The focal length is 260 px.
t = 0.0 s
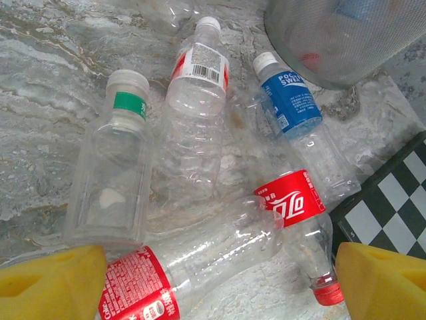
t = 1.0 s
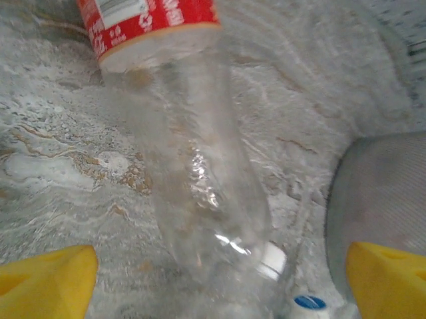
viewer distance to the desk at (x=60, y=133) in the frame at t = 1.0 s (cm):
13.0
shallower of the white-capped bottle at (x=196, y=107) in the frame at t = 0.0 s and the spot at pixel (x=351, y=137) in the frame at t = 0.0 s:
white-capped bottle at (x=196, y=107) in the frame at t = 0.0 s
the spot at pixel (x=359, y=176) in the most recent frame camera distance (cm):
26.4
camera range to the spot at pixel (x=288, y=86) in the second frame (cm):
24.0
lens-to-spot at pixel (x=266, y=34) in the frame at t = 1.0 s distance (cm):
22.2
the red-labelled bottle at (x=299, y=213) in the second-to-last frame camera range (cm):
24.6
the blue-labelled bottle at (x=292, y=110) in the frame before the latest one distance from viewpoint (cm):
30.2
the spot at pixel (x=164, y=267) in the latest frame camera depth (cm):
16.5
